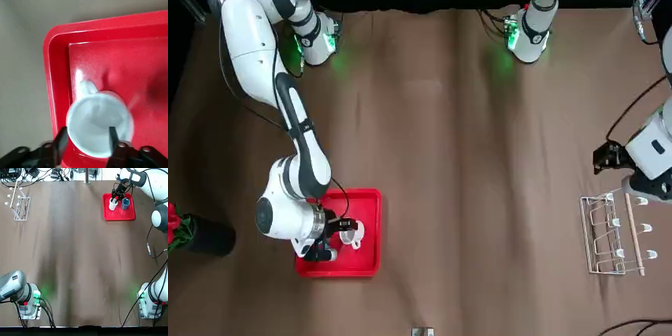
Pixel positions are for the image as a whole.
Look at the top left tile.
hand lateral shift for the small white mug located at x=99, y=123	13mm right
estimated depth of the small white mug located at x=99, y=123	202mm
